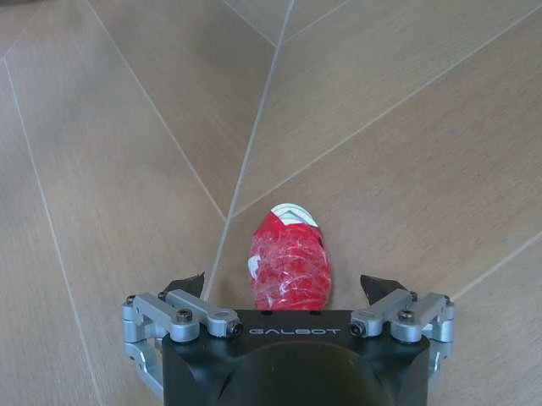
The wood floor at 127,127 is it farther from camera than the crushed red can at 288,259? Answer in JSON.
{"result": true}
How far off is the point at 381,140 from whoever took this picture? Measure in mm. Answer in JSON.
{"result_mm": 267}
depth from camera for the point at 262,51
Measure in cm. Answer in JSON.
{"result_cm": 34.8}
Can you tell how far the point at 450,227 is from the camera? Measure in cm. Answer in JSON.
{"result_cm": 22.6}
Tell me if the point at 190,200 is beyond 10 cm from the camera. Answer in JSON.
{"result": true}
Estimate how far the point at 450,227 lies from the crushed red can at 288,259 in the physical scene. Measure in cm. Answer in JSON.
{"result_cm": 11.6}
